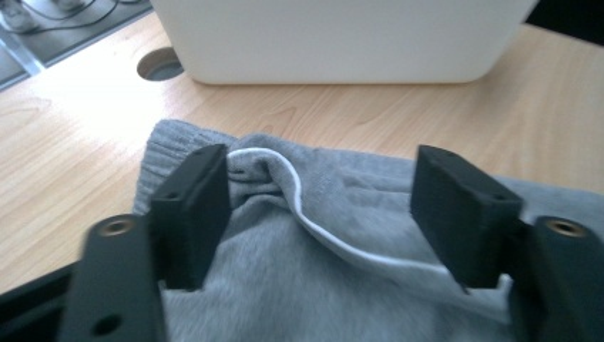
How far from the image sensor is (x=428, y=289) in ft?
0.504

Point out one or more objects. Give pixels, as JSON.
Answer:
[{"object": "thick stretchy band", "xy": [167, 146]}]

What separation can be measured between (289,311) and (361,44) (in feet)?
0.593

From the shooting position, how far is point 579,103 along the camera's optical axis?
23.9 cm

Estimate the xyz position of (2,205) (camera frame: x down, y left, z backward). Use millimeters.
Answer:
(23, 200, -205)

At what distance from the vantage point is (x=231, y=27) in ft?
0.700

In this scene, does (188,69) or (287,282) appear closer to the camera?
(287,282)

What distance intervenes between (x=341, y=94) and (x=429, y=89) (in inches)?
2.85

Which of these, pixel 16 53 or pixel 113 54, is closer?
pixel 113 54

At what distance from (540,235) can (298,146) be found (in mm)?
153

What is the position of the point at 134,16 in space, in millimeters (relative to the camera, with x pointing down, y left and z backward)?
(-760, 822, -1505)

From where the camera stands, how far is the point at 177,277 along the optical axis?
76mm

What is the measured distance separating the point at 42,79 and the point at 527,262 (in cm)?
37.0

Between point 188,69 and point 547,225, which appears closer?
point 547,225

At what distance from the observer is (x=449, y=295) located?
0.490ft

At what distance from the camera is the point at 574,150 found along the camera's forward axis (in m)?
0.213

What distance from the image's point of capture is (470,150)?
216mm

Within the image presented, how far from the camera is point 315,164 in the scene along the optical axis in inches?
7.75
